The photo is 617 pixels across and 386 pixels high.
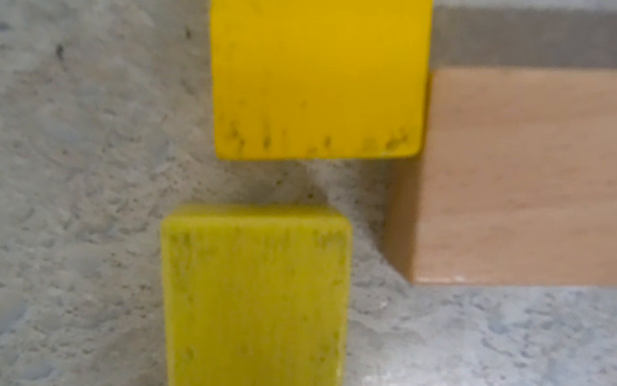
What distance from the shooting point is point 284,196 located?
0.249 ft

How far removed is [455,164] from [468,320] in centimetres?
3.2

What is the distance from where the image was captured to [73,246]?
7.0cm

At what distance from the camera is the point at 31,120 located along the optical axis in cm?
6.6

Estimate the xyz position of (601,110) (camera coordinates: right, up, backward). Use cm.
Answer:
(4.0, 1.0, -6.8)

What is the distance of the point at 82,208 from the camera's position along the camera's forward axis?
6.9 cm

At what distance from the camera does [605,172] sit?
7.0 cm

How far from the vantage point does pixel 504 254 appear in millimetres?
69

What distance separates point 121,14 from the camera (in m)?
0.07

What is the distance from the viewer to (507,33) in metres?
0.08

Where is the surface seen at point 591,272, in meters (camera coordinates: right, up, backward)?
(0.042, -0.012, -0.071)

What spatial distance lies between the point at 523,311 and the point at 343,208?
0.127 ft

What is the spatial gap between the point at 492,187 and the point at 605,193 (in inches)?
0.67

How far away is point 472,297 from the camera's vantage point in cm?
8.3

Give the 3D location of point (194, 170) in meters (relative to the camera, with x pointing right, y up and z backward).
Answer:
(-0.019, 0.003, -0.071)

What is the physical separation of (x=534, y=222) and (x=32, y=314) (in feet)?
0.27

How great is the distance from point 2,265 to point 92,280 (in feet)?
0.05

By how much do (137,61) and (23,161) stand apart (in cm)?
2.4
